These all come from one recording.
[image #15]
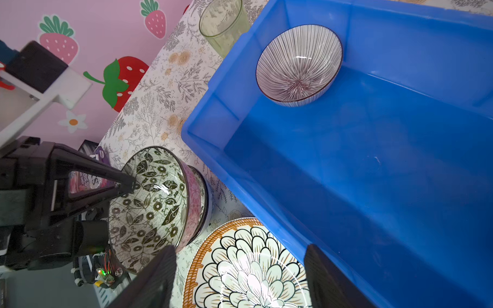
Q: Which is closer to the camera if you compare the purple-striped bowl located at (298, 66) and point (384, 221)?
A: point (384, 221)
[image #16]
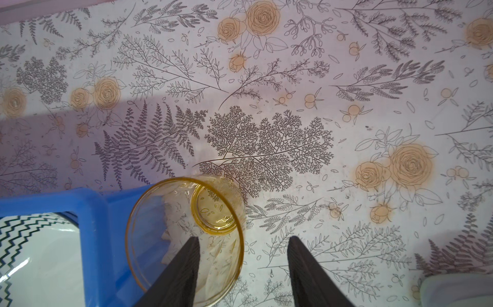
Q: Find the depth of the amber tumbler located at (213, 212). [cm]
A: 20.5
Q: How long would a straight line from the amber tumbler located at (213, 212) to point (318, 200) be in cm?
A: 12.0
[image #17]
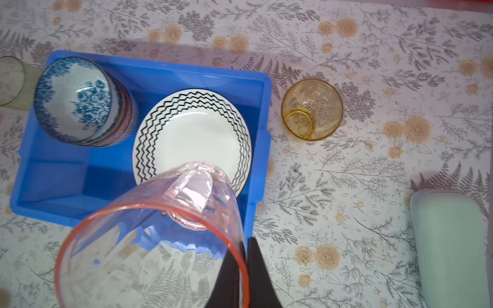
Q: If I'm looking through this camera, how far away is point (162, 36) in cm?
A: 37.6
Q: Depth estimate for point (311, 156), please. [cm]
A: 32.2
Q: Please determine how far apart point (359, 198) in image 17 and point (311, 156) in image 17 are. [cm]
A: 10.5
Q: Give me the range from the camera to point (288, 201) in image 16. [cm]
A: 19.5
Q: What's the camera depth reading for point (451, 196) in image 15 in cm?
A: 20.3
